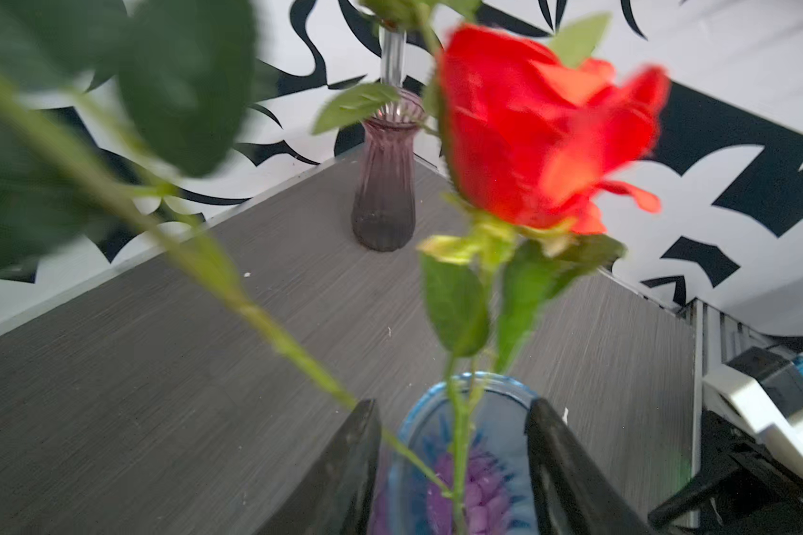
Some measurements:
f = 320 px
Operator: Would someone who claims the red rose at (548, 127) lies right of the image centre be mistaken?
A) no
B) yes
Robot: A
Operator: Putting the vase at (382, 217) and the red rose at (548, 127) in a lunchbox without changing their sideways order in the image, on which side does the vase end up: left or right?
A) right
B) left
Robot: B
Operator: If someone wrongly assumed the red rose at (548, 127) and the vase were equally far from the camera, would they overestimate or underestimate how big the vase is compared with the red rose at (548, 127)?
A) underestimate
B) overestimate
Robot: A
Operator: If I tell someone to run a cable straight from the camera to one object, which needs less cable, the vase or the red rose at (548, 127)?
A) the red rose
B) the vase
Robot: A
Operator: From the camera's point of view, which way should the gripper move to reach the vase, right or left?
A) left
B) right
Robot: A
